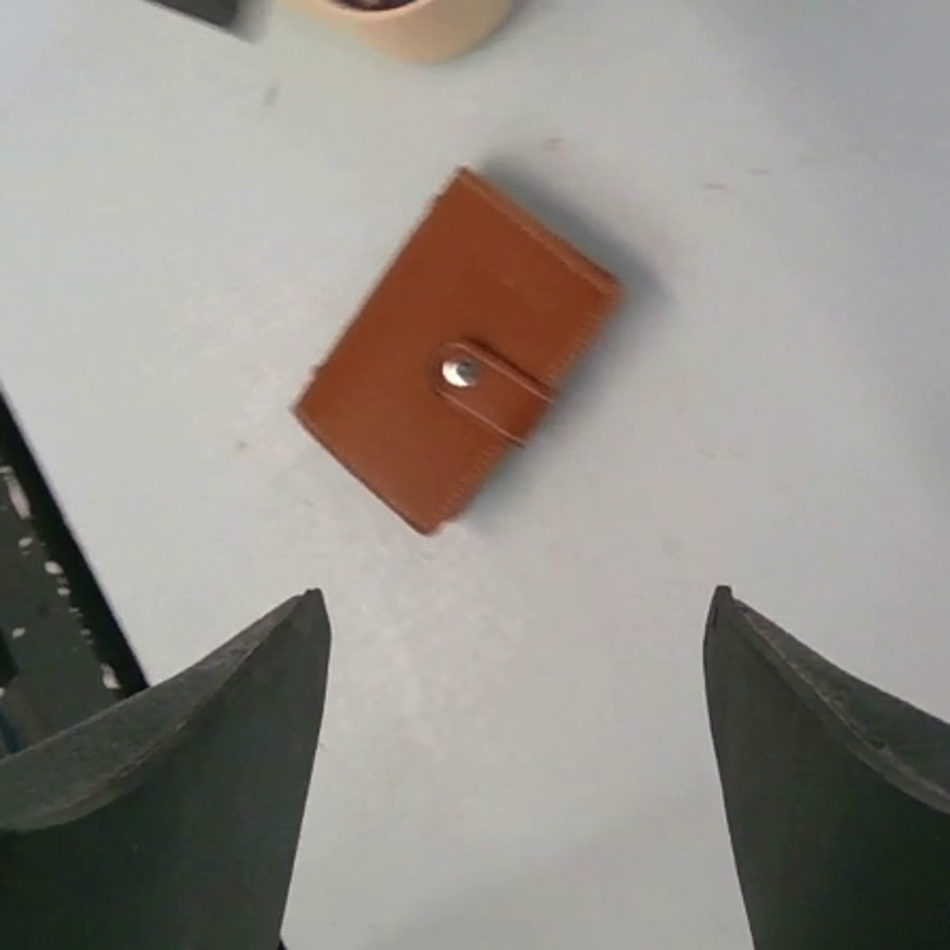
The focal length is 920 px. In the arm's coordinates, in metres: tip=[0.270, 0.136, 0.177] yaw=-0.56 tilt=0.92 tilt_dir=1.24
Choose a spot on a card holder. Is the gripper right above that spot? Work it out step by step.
Card holder: at (473, 329)
Spot straight below the gripper: (658, 561)
Gap right in the image: about -0.057 m
Gap up in the image: about 0.076 m
Image right, in the arm's axes = (cos(yaw), sin(yaw)) = (cos(-0.56), sin(-0.56)) = (0.847, -0.531)
Image up, in the arm's axes = (-sin(yaw), cos(yaw)) = (0.531, 0.847)
Move = gap right * image right + gap up * image up = -0.057 * (0.847, -0.531) + 0.076 * (0.531, 0.847) = (-0.008, 0.095) m
Target = tip + move = (0.270, 0.136) + (-0.008, 0.095) = (0.262, 0.231) m
Distance to move = sqrt((-0.008)^2 + 0.095^2) = 0.095 m
Lined up (within 0.02 m)? 0.095 >= 0.02, so no
